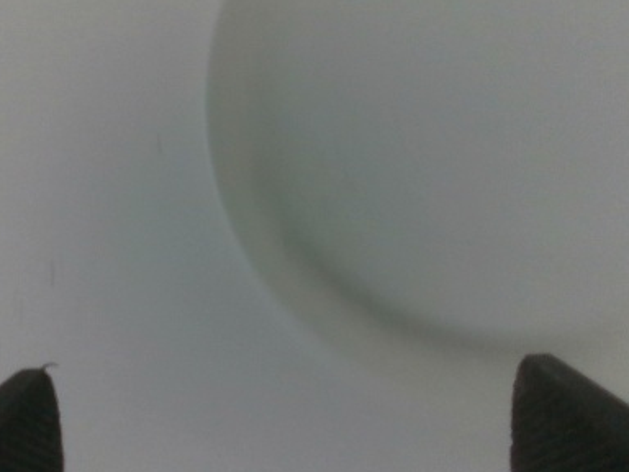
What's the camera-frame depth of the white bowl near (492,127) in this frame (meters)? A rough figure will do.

That's 0.25 m.

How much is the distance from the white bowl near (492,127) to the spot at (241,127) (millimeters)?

The distance is about 82 mm.

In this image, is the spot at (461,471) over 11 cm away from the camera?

yep

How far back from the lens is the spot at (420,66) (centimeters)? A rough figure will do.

25 cm, roughly.

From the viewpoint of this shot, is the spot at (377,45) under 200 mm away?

nope

